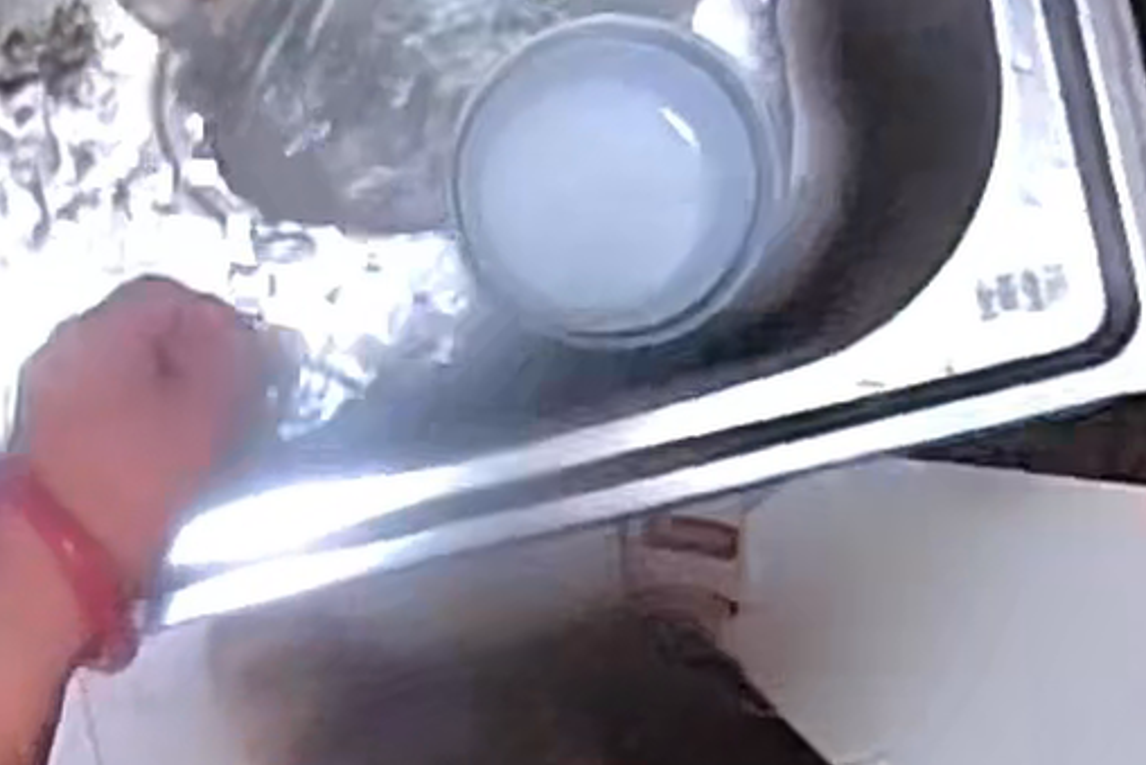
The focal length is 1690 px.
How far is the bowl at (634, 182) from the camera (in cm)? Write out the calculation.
Opposite edges: (615, 13), (615, 350)
Actual size ≈ 13.4 cm
Size in the image = 350 − 13 = 337 px
Depth = focal length × actual size / size in the image = 1690 × 13.4 / 337 = 67.2 cm
